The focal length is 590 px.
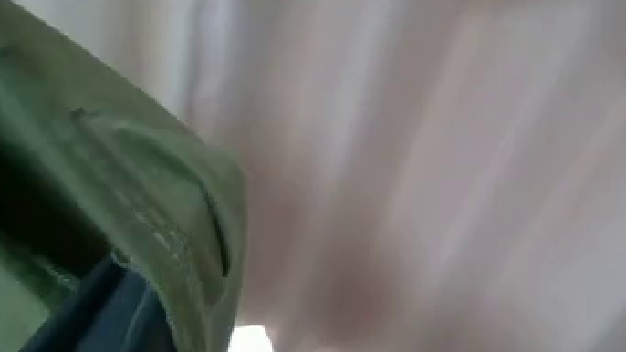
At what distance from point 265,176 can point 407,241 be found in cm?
22.4

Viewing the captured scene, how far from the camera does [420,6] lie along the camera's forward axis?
2.089 feet

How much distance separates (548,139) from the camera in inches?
26.60

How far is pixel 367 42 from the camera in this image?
683mm

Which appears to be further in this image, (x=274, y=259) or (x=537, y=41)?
(x=274, y=259)

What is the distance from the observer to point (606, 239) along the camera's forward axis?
73.3cm

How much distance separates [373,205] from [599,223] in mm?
307

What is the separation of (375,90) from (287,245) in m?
0.33

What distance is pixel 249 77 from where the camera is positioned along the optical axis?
74.5 centimetres

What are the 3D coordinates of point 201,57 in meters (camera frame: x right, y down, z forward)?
(-0.134, -0.145, 0.772)

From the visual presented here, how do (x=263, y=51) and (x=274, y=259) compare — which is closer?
(x=263, y=51)

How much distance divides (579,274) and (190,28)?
1.991 ft

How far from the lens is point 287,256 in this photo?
3.146 feet

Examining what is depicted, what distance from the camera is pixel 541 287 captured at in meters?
0.82

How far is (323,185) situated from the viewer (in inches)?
33.01

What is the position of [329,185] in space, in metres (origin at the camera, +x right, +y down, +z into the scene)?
(0.025, 0.014, 0.835)

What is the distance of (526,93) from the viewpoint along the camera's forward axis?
652 mm

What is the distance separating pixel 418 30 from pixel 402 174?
203mm

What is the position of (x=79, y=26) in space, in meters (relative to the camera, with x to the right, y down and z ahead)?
(-0.274, -0.177, 0.769)

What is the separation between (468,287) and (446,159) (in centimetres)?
23.6
